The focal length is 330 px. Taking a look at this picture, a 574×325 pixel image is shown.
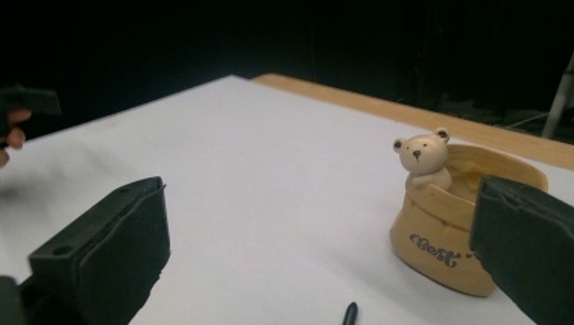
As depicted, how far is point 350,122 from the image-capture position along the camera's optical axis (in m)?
0.467

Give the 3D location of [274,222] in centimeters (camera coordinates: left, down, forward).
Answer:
(1.2, 5.5, 30.2)

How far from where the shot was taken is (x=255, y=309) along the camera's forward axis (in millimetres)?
227

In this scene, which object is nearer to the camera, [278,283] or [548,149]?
[278,283]

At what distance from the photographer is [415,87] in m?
1.689

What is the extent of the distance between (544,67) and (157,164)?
1.963 meters

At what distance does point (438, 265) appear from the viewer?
0.216 m

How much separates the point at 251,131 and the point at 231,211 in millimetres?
176

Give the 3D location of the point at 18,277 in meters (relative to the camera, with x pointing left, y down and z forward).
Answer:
(0.224, 0.096, 0.273)

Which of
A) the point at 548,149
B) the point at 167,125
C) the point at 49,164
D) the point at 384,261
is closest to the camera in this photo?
the point at 384,261

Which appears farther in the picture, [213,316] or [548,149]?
[548,149]

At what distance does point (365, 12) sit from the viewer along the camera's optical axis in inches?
58.34

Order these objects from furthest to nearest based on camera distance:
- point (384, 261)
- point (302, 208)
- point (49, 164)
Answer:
point (49, 164) > point (302, 208) > point (384, 261)

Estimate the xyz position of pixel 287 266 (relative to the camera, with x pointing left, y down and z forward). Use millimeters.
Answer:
(-1, 81, 257)

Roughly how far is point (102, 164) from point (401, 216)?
376mm

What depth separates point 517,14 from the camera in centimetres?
162.3

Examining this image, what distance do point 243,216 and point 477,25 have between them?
1.958 metres

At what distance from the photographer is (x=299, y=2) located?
148.4 centimetres

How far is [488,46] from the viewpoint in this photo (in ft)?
5.817

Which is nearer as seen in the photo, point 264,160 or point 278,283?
point 278,283

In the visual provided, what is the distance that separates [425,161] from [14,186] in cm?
46.4

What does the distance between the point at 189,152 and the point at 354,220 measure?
245 millimetres

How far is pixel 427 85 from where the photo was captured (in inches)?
67.61
